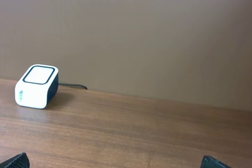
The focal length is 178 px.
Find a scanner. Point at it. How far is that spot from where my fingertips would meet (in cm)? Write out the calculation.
Where the fingertips would meet: at (114, 163), depth ≈ 9.5 cm
Scanner: at (38, 86), depth ≈ 47.1 cm
Ahead = object depth - fingertip depth = 47.1 - 9.5 = 37.6 cm
Right of the fingertips ≈ -20.3 cm
Down from the fingertips ≈ -6.5 cm
Distance = √(ahead² + right² + down²) = √(37.6² + (-20.3)² + (-6.5)²) = 43.2 cm
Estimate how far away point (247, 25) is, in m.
0.512
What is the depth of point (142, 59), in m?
0.580
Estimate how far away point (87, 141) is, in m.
0.389
